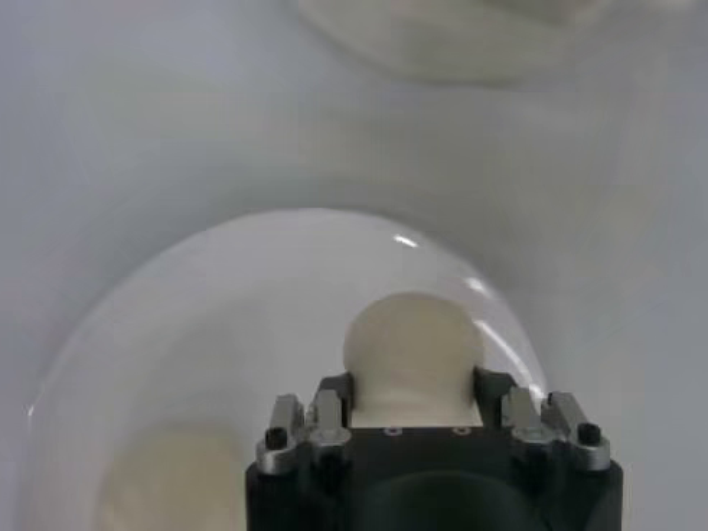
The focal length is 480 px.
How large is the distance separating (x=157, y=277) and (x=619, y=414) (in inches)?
13.39

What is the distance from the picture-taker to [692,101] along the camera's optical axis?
37.0 cm

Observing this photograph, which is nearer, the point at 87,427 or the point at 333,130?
the point at 87,427

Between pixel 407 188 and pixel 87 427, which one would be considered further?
pixel 407 188

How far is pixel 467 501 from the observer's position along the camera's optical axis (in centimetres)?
12.4

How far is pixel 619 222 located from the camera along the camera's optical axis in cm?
35.4

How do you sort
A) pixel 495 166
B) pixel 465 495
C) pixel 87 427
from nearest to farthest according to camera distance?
pixel 465 495, pixel 87 427, pixel 495 166

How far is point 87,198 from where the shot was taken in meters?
0.286

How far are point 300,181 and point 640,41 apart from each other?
29.5 centimetres

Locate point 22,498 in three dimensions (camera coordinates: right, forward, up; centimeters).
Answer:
(-17.1, 26.2, -12.1)

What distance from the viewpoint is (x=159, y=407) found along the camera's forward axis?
11.20 inches

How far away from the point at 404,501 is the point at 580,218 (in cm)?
28.9

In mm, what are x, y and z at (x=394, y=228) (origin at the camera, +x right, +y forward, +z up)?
(26, 296, 23)

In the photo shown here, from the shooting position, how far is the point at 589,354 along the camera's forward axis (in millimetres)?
346

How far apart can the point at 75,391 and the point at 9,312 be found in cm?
5.8

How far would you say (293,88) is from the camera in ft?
1.017

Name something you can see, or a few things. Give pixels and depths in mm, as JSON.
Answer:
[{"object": "gripped baozi", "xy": [414, 347], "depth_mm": 228}]

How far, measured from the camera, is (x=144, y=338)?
279 mm
